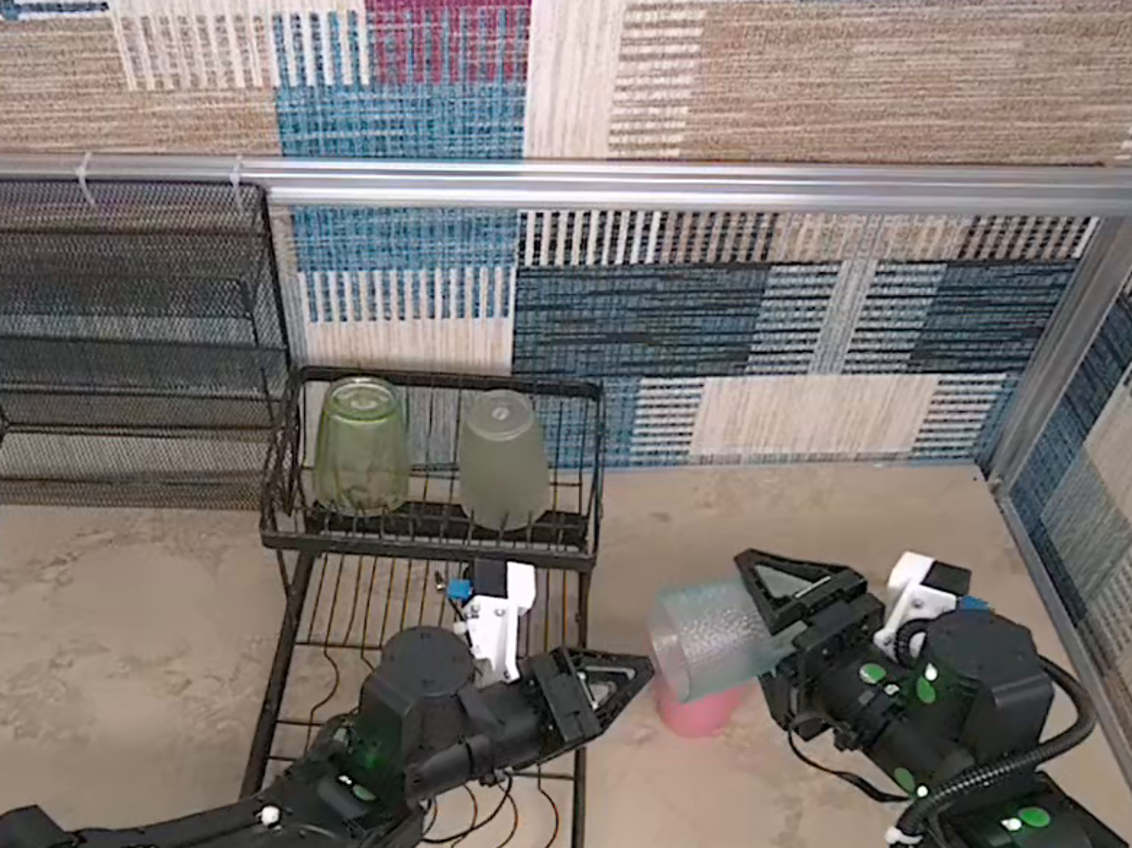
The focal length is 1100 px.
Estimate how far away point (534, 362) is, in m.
1.165
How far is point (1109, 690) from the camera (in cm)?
109.7
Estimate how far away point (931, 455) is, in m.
1.270
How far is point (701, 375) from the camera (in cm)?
118.3
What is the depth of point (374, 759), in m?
0.688
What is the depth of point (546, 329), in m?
1.134
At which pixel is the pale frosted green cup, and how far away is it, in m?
(504, 430), 0.856 m
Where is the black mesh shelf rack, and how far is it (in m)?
(75, 340), 1.128 m
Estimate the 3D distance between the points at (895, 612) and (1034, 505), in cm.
63.6
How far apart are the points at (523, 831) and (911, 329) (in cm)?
66.6
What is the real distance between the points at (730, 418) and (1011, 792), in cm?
68.3
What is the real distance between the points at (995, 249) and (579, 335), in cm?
40.7
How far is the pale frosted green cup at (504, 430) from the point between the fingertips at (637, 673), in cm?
21.4
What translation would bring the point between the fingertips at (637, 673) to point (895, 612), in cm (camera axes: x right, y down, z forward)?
15.4, -4.7, -8.3
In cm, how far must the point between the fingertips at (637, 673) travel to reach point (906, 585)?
19.3
